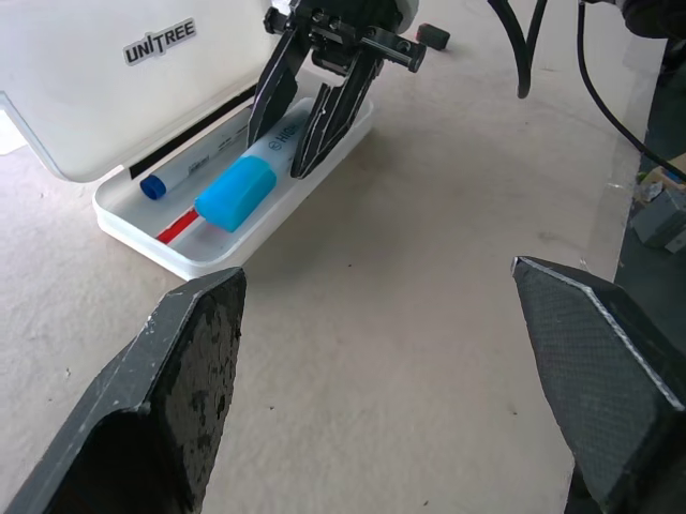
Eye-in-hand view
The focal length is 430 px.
Tell me how far into the scene the surface at (57,120) sits, measured from the camera. A rough figure will do. Say it as you would aloud. Twenty centimetres.
At what distance from the camera does the surface at (496,107) appear? A rough figure will do. Say it as you would aloud. Thirty-five centimetres.
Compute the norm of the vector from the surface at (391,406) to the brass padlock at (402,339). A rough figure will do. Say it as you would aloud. Can't see any brass padlock.
